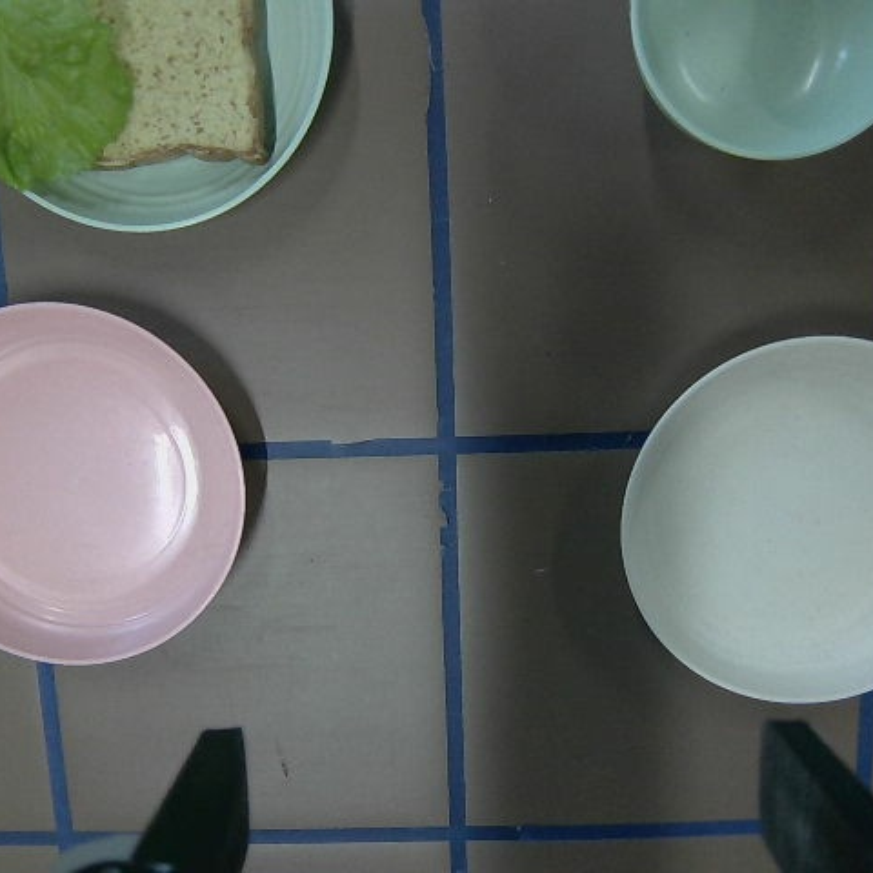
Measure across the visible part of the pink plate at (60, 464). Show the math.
Real size ≈ 20.4 cm
Edges: (62, 304), (62, 662)
Size in pixels = 662 - 304 = 358 px
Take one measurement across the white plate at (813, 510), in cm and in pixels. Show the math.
Real size ≈ 20.6 cm
Edges: (812, 337), (812, 701)
Size in pixels = 701 - 337 = 364 px
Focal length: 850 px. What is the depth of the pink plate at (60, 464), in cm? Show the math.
Depth = focal length * real size / size in pixels = 850 * 20.4 / 358 = 48.4 cm
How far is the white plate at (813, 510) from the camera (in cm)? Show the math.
Depth = focal length * real size / size in pixels = 850 * 20.6 / 364 = 48.1 cm
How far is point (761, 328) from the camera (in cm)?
46.5
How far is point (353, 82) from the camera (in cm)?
44.6
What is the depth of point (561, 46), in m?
0.439
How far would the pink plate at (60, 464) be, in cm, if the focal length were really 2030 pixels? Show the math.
Depth = focal length * real size / size in pixels = 2030 * 20.4 / 358 = 115.7 cm
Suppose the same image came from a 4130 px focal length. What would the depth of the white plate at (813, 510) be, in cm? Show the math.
Depth = focal length * real size / size in pixels = 4130 * 20.6 / 364 = 233.7 cm
